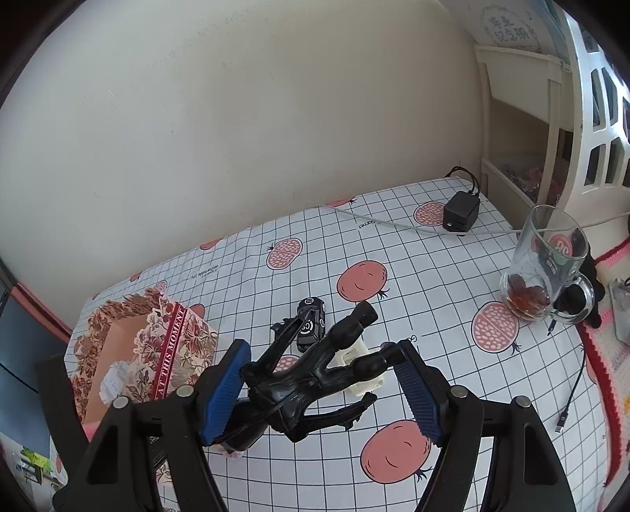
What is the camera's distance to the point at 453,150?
0.423m

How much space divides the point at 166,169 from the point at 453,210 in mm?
566

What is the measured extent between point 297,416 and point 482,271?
0.301m

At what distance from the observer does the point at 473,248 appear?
0.301 meters

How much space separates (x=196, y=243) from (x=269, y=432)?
1.691ft

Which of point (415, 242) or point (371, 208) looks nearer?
point (415, 242)

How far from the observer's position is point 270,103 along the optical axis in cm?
35.5

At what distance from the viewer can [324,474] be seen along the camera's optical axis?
7.28 inches

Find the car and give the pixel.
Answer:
(311, 325)

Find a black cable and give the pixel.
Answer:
(571, 398)

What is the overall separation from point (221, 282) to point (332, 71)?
437 millimetres

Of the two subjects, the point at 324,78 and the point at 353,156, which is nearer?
the point at 324,78

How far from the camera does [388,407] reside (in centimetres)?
21.5

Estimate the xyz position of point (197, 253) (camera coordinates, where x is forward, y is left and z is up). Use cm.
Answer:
(49.6, 27.4, 5.6)

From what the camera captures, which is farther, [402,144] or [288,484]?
[402,144]

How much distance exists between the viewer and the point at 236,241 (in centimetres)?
46.9

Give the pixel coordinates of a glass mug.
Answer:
(547,264)

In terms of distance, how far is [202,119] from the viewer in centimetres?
35.7

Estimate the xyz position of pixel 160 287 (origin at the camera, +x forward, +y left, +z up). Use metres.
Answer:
(0.470, 0.363, -0.021)

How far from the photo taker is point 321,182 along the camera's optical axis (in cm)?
48.7

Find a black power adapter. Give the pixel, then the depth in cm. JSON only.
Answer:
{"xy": [459, 213], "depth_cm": 30.0}
